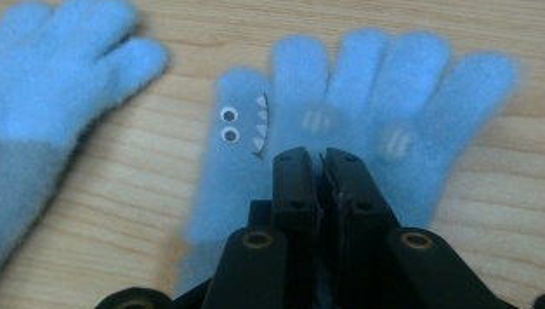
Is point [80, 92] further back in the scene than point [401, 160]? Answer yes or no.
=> yes
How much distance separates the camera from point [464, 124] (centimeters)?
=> It's roughly 11.5 cm from the lens.
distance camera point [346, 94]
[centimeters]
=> Close to 11.6 cm.
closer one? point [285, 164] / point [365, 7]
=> I'd say point [285, 164].
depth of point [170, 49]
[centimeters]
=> 14.9 cm, roughly.
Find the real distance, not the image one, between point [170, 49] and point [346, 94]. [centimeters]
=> Close to 7.4 cm.
